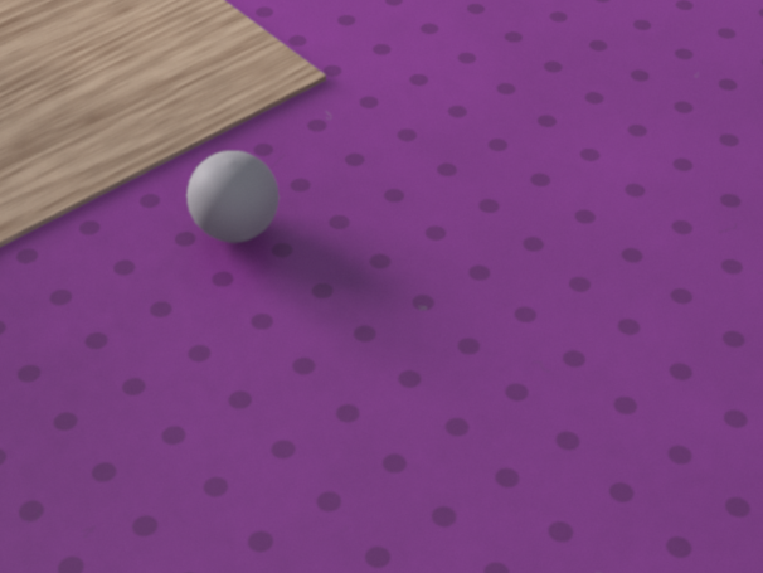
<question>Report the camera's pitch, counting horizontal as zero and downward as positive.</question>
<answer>45 degrees</answer>
